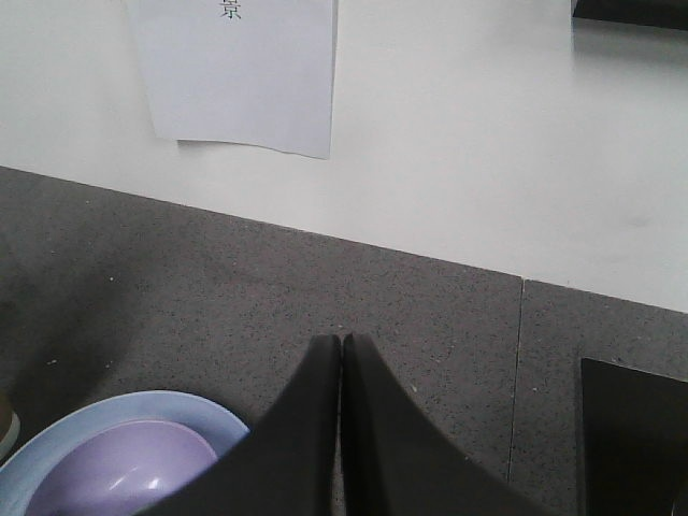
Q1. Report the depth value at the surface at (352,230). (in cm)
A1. 66.5cm

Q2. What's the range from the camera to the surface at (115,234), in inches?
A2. 26.7in

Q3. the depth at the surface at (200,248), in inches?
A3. 25.9in

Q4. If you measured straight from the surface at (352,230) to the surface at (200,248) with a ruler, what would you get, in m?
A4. 0.188m

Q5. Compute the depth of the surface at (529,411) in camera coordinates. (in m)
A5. 0.487m

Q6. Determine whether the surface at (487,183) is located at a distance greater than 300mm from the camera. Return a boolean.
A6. True

